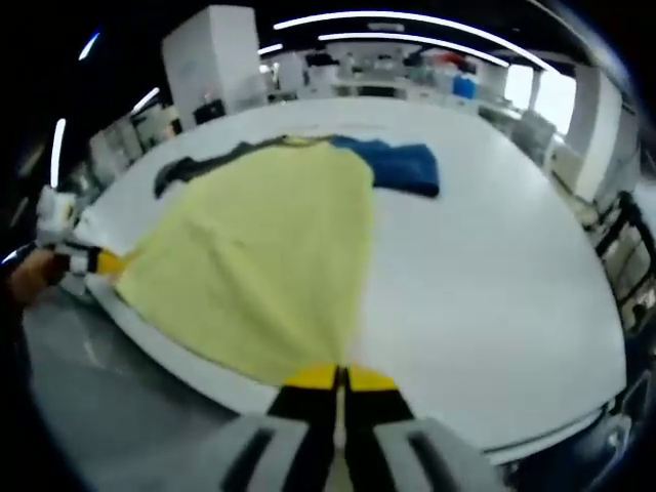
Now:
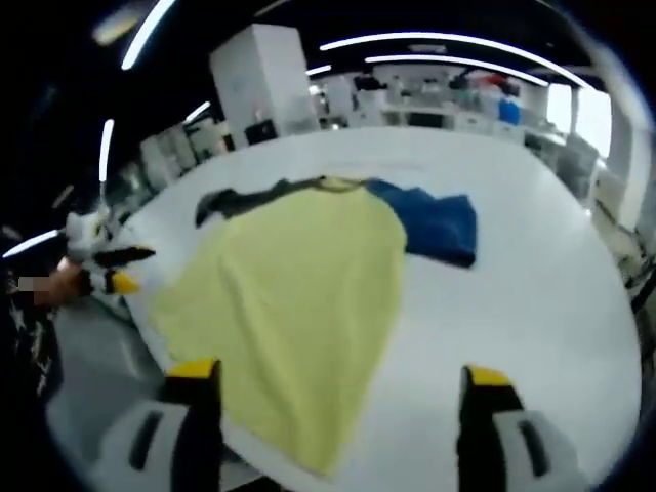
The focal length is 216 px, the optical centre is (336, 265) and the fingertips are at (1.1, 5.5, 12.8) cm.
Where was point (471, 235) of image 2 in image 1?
[432, 172]
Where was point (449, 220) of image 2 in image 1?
[409, 161]
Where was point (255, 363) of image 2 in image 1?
[241, 305]
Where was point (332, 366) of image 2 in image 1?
[318, 287]
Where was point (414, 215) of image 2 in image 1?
[378, 158]
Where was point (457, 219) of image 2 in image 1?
[417, 160]
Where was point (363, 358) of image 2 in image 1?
[346, 274]
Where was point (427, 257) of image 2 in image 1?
[394, 190]
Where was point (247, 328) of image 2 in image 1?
[225, 270]
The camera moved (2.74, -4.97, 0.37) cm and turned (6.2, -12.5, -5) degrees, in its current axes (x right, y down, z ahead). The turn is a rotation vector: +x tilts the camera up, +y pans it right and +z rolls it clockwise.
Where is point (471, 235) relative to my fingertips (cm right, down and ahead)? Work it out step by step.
Match in image 1: (432, 172)
Lens distortion: too large to triangulate
Depth by eye ≈ 22.8 cm
Right of the camera ≈ 16.7 cm
Down from the camera ≈ -3.7 cm
From the fingertips = (right, down, depth) − fingertips = (16.7, -3.7, 22.8) − (1.1, 5.5, 12.8) = (15.6, -9.2, 10.0) cm
Between the fingers? no
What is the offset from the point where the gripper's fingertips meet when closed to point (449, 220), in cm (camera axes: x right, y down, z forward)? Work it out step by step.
Match in image 1: (409, 161)
Lens distortion: too large to triangulate
Depth by eye ≈ 25.0 cm
Right of the camera ≈ 14.7 cm
Down from the camera ≈ -5.8 cm
From the fingertips = (right, down, depth) − fingertips = (14.7, -5.8, 25.0) − (1.1, 5.5, 12.8) = (13.6, -11.3, 12.2) cm
Between the fingers? no
